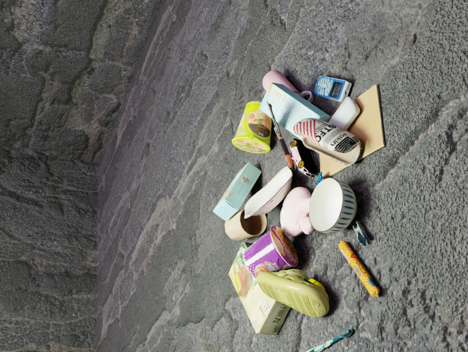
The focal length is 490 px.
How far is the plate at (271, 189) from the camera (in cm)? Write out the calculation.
Edges: (244, 218), (292, 174)
Actual size parallel to the image plane ≈ 16.7 cm
Size in the image = √((292 - 244)² + (218 - 174)²) = 65 px
Depth = focal length · actual size / size in the image = 490 · 16.7 / 65 = 125.9 cm
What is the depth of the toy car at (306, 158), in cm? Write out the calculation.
Edges: (294, 138), (312, 177)
Actual size parallel to the image plane ≈ 10.3 cm
Size in the image = √((312 - 294)² + (177 - 138)²) = 43 px
Depth = focal length · actual size / size in the image = 490 · 10.3 / 43 = 117.4 cm
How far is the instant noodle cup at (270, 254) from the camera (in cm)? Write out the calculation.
Edges: (243, 261), (294, 248)
Actual size parallel to the image plane ≈ 12.5 cm
Size in the image = √((294 - 243)² + (261 - 248)²) = 53 px
Depth = focal length · actual size / size in the image = 490 · 12.5 / 53 = 115.6 cm
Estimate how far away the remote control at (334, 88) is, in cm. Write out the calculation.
Edges: (315, 84), (349, 92)
Actual size parallel to the image plane ≈ 8.3 cm
Size in the image = √((349 - 315)² + (92 - 84)²) = 35 px
Depth = focal length · actual size / size in the image = 490 · 8.3 / 35 = 116.2 cm
